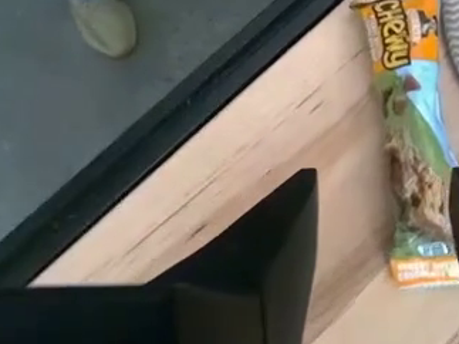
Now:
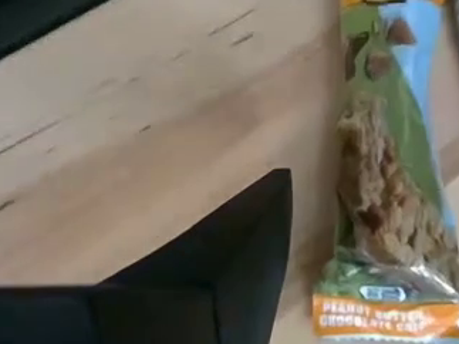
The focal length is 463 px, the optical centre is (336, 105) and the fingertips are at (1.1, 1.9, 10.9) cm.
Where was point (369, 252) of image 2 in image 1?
[416, 222]
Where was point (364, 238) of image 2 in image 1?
[411, 213]
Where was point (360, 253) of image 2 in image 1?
[411, 224]
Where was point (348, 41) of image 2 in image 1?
[382, 94]
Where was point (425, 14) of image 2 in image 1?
[425, 69]
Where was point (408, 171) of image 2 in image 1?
[431, 166]
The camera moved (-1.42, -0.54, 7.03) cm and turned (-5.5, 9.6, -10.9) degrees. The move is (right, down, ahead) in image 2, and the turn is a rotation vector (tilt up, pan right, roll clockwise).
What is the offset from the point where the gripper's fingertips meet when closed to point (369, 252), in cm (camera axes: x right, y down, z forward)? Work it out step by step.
Same point in image 1: (416, 222)
Lens distortion: small
Corrected for the turn = (416, 222) rotated by (5.5, -9.6, 10.9) degrees = (319, 180)
Parallax in y = 180 - 252 = -72 px
Pixels from centre = 180 - 105 = 75 px
Depth = (focal length · move down - pixels from centre · move ahead) / parallax = (463 · (-0.54) - 75 · 7.03) / (-72) = (-250.02 - 527.25) / (-72) = -777.27 / (-72) = 10.8 cm
Right of the camera = (x - centre x) · depth / focal length = (369 - 336) · 10.8 / 463 = 0.8 cm
Down from the camera = (y - centre y) · depth / focal length = (252 - 105) · 10.8 / 463 = 3.4 cm
Offset = (right, down, depth) - fingertips = (0.8, 3.4, 10.8) - (1.1, 1.9, 10.9) = (-0.3, 1.5, -0.1) cm
Between the fingers? maybe
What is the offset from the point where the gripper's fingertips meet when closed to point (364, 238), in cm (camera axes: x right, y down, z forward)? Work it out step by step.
Same point in image 1: (411, 213)
Lens distortion: small
Corrected for the turn = (411, 213) rotated by (5.5, -9.6, 10.9) degrees = (316, 171)
Parallax in y = 171 - 238 = -67 px
Pixels from centre = 171 - 105 = 66 px
Depth = (focal length · move down - pixels from centre · move ahead) / parallax = (463 · (-0.54) - 66 · 7.03) / (-67) = (-250.02 - 463.98) / (-67) = -714 / (-67) = 10.7 cm
Right of the camera = (x - centre x) · depth / focal length = (364 - 336) · 10.7 / 463 = 0.6 cm
Down from the camera = (y - centre y) · depth / focal length = (238 - 105) · 10.7 / 463 = 3.1 cm
Offset = (right, down, depth) - fingertips = (0.6, 3.1, 10.7) - (1.1, 1.9, 10.9) = (-0.5, 1.2, -0.2) cm
Between the fingers? maybe
